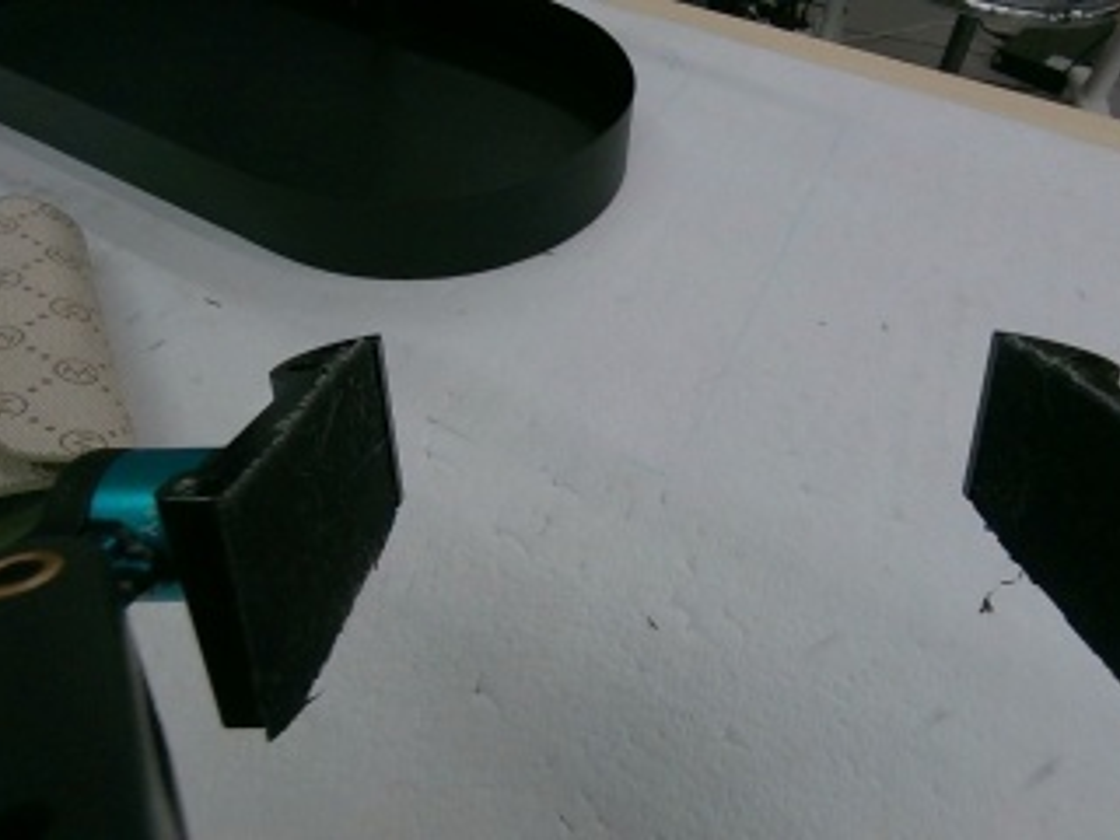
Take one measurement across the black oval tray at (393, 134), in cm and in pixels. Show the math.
Real size ≈ 20.8 cm
Edge pixels: (40, 138), (624, 138)
Size in pixels = 624 − 40 = 584 px
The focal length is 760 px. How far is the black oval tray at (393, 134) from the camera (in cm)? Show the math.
Distance = focal length × real size ÷ size in pixels = 760 × 20.8 ÷ 584 = 27.1 cm
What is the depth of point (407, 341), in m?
0.22
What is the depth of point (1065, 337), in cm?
24.1
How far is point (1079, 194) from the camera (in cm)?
29.8
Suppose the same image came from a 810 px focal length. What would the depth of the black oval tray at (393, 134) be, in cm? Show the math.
Distance = focal length × real size ÷ size in pixels = 810 × 20.8 ÷ 584 = 28.8 cm
